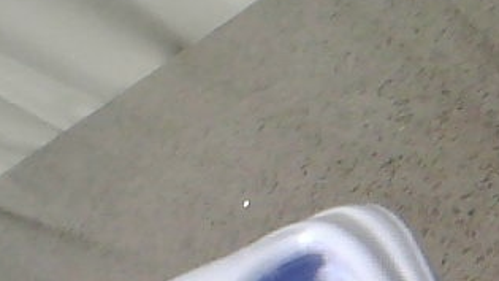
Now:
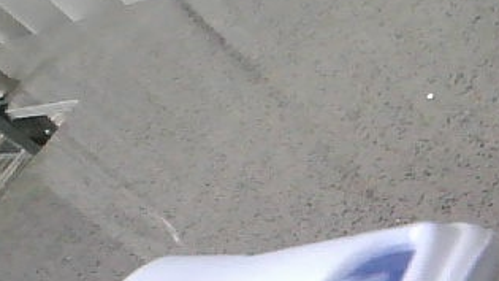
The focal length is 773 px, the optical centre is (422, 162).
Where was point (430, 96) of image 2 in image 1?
[246, 203]
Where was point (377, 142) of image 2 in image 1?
[215, 258]
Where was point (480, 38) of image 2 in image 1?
[269, 143]
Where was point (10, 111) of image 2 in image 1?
out of view
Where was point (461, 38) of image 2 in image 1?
[254, 148]
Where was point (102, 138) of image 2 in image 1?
out of view
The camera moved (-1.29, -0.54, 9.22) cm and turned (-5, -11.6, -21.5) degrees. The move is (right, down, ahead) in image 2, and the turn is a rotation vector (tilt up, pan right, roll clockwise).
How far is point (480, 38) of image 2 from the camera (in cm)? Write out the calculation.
Match in image 1: (269, 143)
Lens distortion: small
Corrected for the turn = (269, 143) rotated by (5, 11.6, 21.5) degrees = (453, 52)
Parallax in x = 453 - 480 = -27 px
Pixels from centre = 453 - 422 = 31 px
Depth = (focal length * move right - pixels from centre * move ahead) / parallax = (773 * (-1.29) - 31 * 9.22) / (-27) = (-997.17 - 285.82) / (-27) = -1282.99 / (-27) = 47.5 cm
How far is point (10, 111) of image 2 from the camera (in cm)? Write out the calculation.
Match in image 1: out of view, so can't triangulate
Depth: about 102.1 cm
